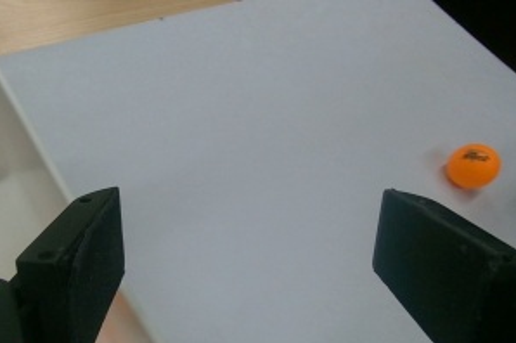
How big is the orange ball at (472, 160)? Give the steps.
Actual size ≈ 3.8 cm
Endpoints: (472, 144), (472, 187)
Size in pixels = 187 − 144 = 43 px
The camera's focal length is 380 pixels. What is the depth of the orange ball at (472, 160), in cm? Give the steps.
Depth = focal length × actual size / size in pixels = 380 × 3.8 / 43 = 33.6 cm
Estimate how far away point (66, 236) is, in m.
0.073
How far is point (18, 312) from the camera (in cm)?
6.2
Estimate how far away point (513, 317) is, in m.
0.068
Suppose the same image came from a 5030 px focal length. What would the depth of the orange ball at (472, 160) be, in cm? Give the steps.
Depth = focal length × actual size / size in pixels = 5030 × 3.8 / 43 = 444.5 cm
